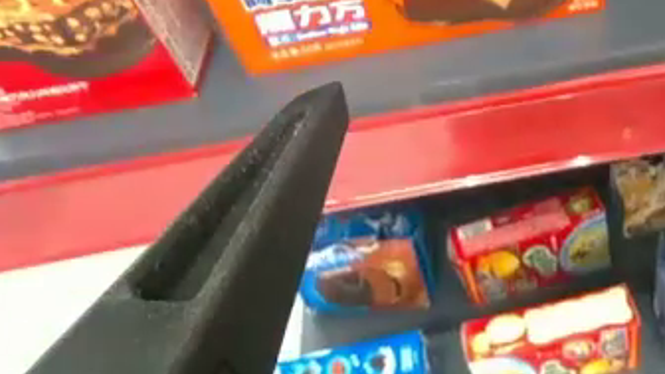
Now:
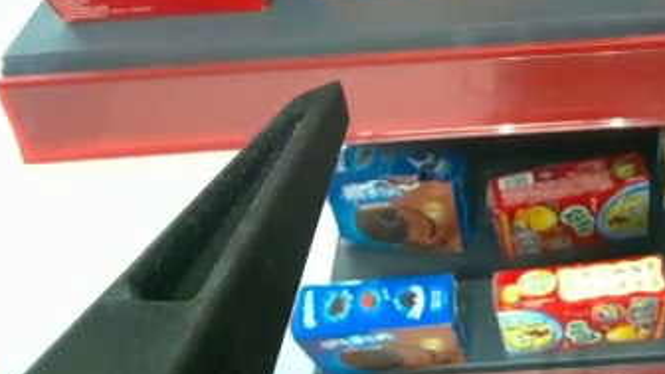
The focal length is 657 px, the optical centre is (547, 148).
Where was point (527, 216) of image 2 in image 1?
[490, 263]
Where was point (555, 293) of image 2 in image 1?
[524, 337]
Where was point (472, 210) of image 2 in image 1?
[434, 264]
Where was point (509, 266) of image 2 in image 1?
[477, 315]
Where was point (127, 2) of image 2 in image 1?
[52, 106]
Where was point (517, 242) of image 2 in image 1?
[483, 289]
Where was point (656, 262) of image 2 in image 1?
[620, 292]
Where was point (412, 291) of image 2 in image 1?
[381, 354]
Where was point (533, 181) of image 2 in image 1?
[491, 227]
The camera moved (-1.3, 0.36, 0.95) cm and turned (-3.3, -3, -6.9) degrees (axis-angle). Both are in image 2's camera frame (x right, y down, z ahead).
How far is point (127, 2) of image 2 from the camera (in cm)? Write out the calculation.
Match in image 1: (52, 106)
Lens distortion: small
Corrected for the turn = (52, 106) rotated by (3.3, 3, 6.9) degrees = (111, 15)
Disparity in x = 111 − 127 = -16 px
Pixels from centre = 111 − 547 = -436 px
Depth = (focal length × move right − pixels from centre × move ahead) ÷ disparity = (657 × (-1.3) − (-436) × 0.95) ÷ (-16) = (-854.1 − (-414.2)) ÷ (-16) = -439.9 ÷ (-16) = 27.5 cm
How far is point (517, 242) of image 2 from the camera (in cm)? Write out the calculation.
Match in image 1: (483, 289)
Lens distortion: small
Corrected for the turn = (483, 289) rotated by (3.3, 3, 6.9) degrees = (504, 243)
Disparity in x = 504 − 517 = -13 px
Pixels from centre = 504 − 547 = -43 px
Depth = (focal length × move right − pixels from centre × move ahead) ÷ disparity = (657 × (-1.3) − (-43) × 0.95) ÷ (-13) = (-854.1 − (-40.85)) ÷ (-13) = -813.25 ÷ (-13) = 62.6 cm
